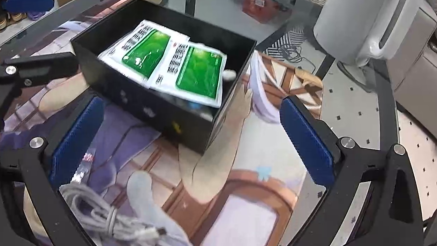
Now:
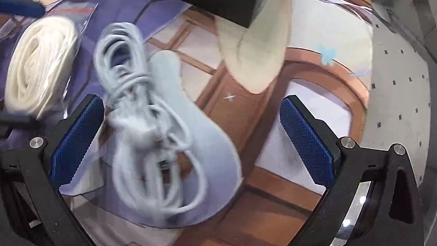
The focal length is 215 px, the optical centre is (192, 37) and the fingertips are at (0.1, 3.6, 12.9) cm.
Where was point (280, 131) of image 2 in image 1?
[220, 223]
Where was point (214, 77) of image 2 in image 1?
[174, 192]
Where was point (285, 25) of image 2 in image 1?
[233, 150]
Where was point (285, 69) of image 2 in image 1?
[226, 187]
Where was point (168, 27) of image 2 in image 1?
[144, 152]
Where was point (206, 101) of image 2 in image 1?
[168, 207]
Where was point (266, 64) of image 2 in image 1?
[213, 183]
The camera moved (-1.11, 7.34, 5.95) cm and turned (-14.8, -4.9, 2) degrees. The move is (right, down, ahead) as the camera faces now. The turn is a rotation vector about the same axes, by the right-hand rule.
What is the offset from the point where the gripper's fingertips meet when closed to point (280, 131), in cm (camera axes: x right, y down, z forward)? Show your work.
Match in image 1: (220, 223)
Lens distortion: large, but it has little effect on this depth
Without the rotation = (220, 223) rotated by (14.8, 4.9, -2) degrees = (238, 143)
Disparity in x = 238 − 280 = -42 px
Pixels from centre = 238 − 192 = 46 px
Depth = (focal length × move right − pixels from centre × move ahead) / disparity = (215 × (-1.11) − 46 × 5.95) / (-42) = (-238.65 − 273.7) / (-42) = -512.35 / (-42) = 12.2 cm
Right of the camera ≈ 5.7 cm
Down from the camera ≈ 6.1 cm
From the fingertips = (right, down, depth) − fingertips = (5.7, 6.1, 12.2) − (0.1, 3.6, 12.9) = (5.6, 2.5, -0.7) cm
Would the fingertips close on that exact spot? no
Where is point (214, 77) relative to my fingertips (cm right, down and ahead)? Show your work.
Match in image 1: (174, 192)
Lens distortion: too large to triangulate
Estimated depth ≈ 13.7 cm
Right of the camera = (x − centre x) × depth / focal length = (214 − 192) × 13.7 / 215 = 1.4 cm
Down from the camera = (y − centre y) × depth / focal length = (77 − 37) × 13.7 / 215 = 2.5 cm
From the fingertips = (right, down, depth) − fingertips = (1.4, 2.5, 13.7) − (0.1, 3.6, 12.9) = (1.3, -1.1, 0.8) cm
Would the fingertips close on that exact spot? maybe
